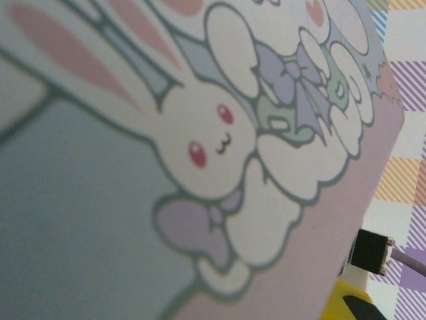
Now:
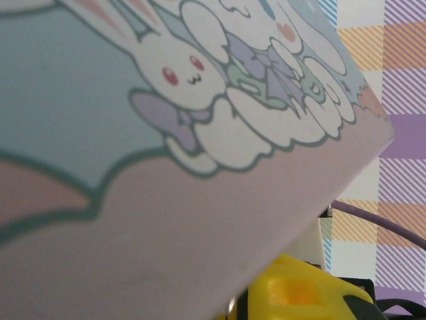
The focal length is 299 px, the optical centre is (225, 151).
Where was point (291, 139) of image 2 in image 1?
moved
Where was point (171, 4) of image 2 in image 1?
moved
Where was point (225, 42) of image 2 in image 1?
moved
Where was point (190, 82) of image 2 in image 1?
moved
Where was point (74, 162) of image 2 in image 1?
out of view
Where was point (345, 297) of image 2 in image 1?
on the gripper
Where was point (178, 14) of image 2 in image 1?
moved
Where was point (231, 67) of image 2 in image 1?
moved
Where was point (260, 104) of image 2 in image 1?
moved
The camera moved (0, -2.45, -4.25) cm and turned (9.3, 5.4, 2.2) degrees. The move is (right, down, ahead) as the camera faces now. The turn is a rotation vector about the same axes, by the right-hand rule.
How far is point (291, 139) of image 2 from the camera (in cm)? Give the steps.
Same point in image 1: it moved, so can't triangulate
Depth ~ 7.4 cm
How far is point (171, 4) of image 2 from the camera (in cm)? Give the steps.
Same point in image 1: it moved, so can't triangulate
Depth ~ 6.8 cm
